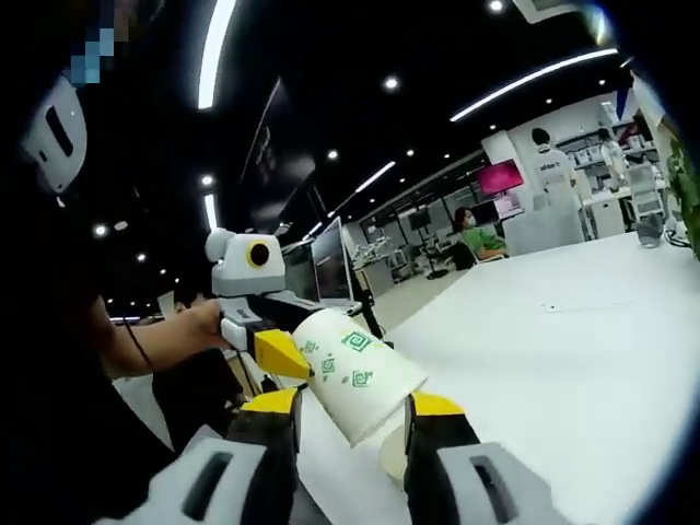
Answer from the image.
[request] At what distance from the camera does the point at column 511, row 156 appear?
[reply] 340.4 centimetres
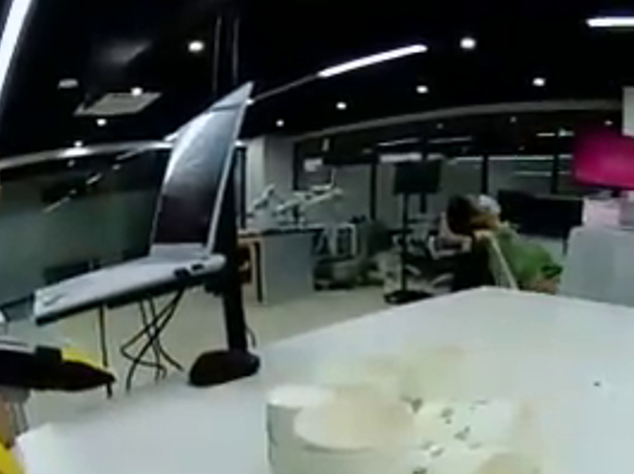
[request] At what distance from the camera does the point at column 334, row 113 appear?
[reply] 594.7 centimetres
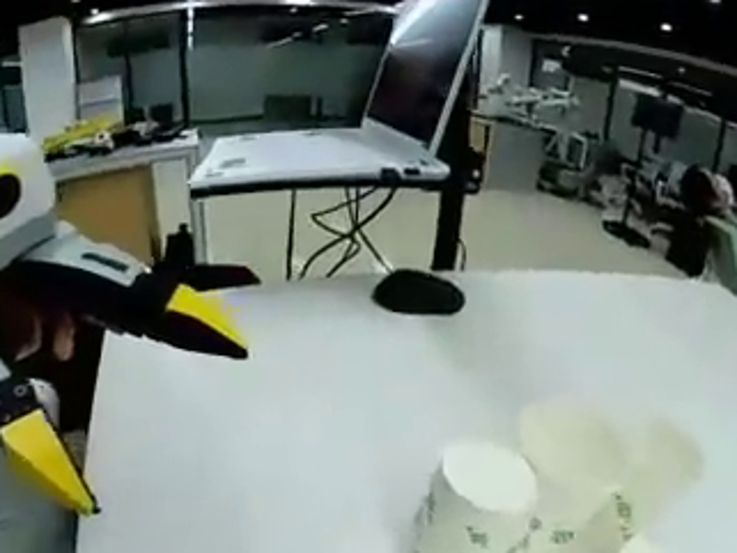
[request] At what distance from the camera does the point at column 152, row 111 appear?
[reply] 562.3 centimetres
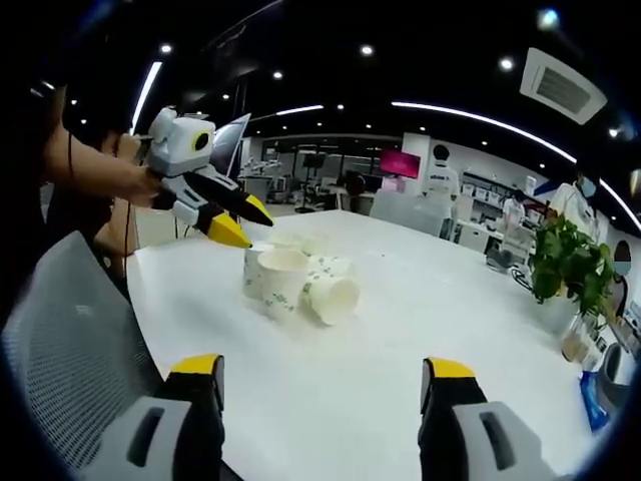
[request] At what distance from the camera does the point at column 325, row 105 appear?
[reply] 356.6 centimetres
